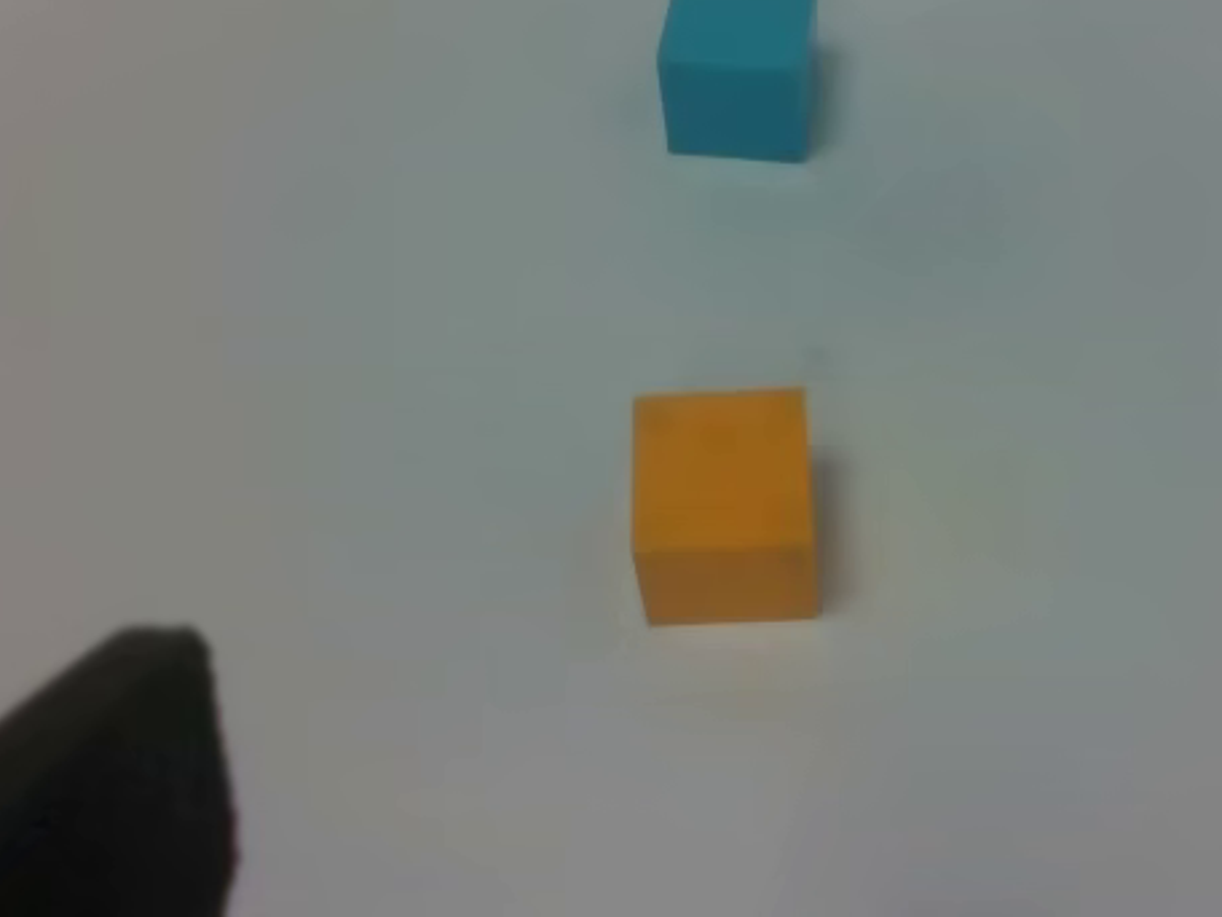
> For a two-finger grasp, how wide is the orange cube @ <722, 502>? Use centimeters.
4 cm
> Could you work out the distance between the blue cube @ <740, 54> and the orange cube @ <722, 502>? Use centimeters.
14 cm
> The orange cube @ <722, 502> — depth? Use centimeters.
36 cm
